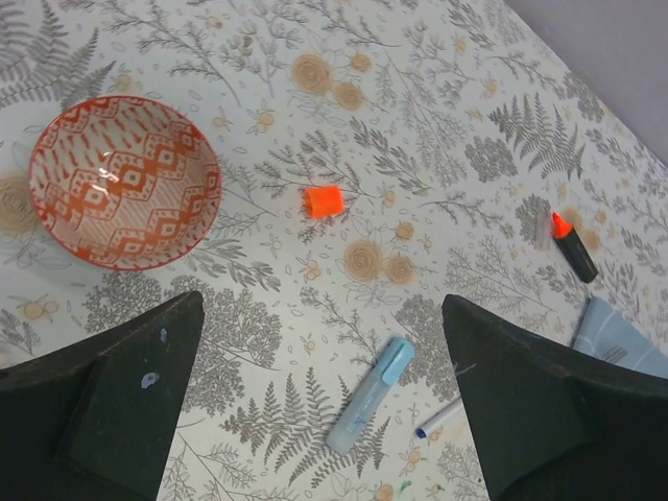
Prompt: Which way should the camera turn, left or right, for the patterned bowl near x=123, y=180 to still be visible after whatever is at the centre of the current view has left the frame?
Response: left

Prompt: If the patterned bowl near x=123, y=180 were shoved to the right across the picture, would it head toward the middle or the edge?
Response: the middle

